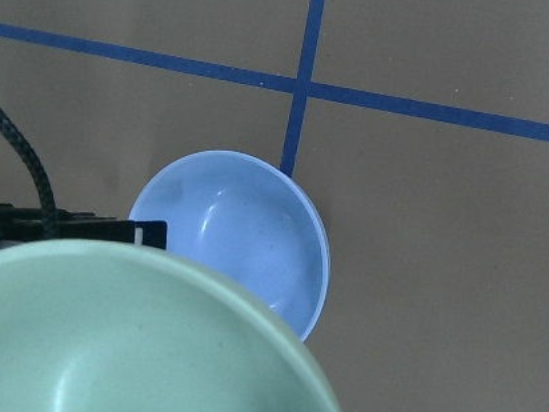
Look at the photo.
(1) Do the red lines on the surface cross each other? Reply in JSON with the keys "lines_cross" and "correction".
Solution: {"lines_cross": true, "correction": "the lines are blue, not red"}
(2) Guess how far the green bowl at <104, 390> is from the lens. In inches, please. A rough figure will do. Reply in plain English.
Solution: Estimated at 8 inches.
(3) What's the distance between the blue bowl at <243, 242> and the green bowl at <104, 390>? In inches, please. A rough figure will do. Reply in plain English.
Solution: About 9 inches apart.
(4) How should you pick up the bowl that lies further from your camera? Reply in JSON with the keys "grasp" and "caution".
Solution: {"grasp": "pinch the rim on a side that is not covered by the nearer bowl", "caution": "avoid bumping the nearer bowl, which overlaps it in view"}
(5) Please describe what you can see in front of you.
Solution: A large pale green bowl fills the lower left of the view and partly hides an empty blue bowl behind it. They are seen against a plain grey-brown surface marked with crossing dark blue lines. A black cord and some black hardware are visible at the left edge.
